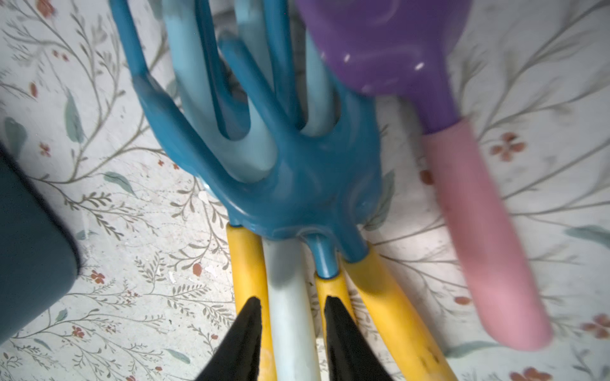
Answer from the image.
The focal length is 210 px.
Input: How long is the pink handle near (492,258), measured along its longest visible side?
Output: 10.9 centimetres
